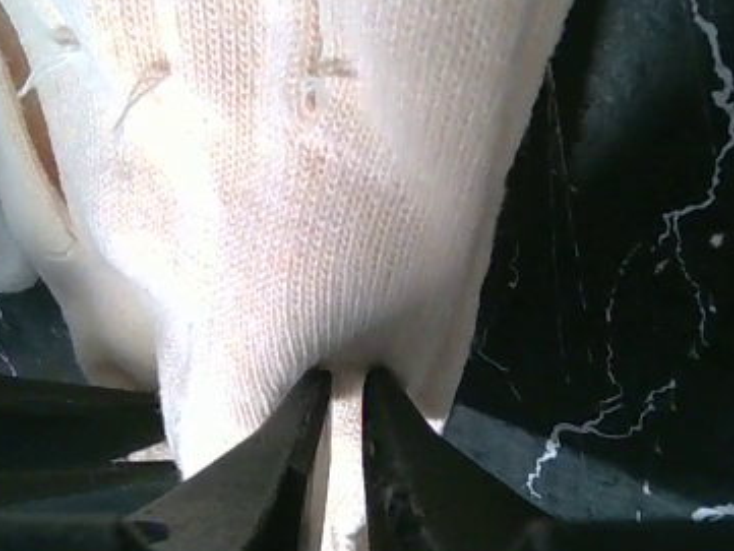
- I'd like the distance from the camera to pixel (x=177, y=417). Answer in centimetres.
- 16.3 cm
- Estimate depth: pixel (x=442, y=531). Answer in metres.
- 0.073 m
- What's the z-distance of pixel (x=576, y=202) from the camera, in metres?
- 0.111 m
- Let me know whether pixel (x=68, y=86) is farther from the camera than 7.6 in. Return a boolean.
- False
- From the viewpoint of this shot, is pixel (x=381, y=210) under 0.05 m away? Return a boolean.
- False
